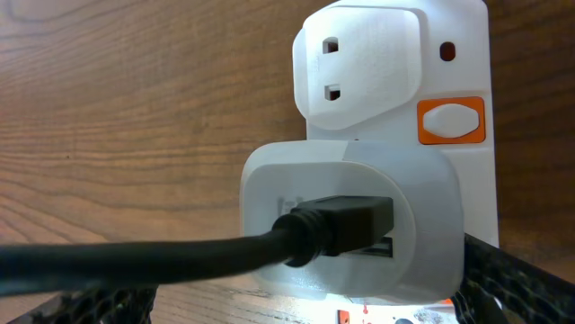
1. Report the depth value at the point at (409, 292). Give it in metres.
Close to 0.075 metres.
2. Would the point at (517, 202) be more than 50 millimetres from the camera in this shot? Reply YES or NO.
YES.
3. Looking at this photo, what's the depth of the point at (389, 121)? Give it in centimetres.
Roughly 10.4 centimetres.
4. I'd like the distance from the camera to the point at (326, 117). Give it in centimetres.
Depth: 11.3 centimetres.
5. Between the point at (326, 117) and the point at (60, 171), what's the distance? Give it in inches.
My estimate is 10.3 inches.
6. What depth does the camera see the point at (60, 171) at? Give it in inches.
The camera is 10.2 inches from the point at (60, 171).
